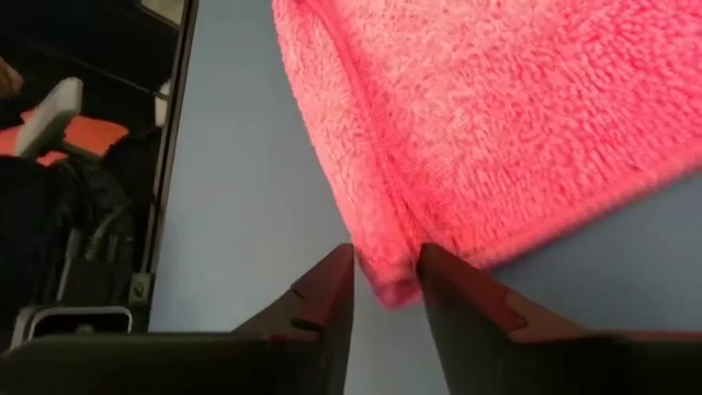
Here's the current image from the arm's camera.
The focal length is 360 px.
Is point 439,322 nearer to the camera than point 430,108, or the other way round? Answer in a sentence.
It looks like point 439,322 is nearer.
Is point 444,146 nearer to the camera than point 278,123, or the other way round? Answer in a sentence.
It looks like point 444,146 is nearer.
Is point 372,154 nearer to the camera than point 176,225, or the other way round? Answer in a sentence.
It looks like point 372,154 is nearer.
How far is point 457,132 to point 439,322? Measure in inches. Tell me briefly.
Close to 2.4 inches.
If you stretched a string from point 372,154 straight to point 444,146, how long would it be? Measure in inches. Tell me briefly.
Roughly 1.0 inches in a straight line.
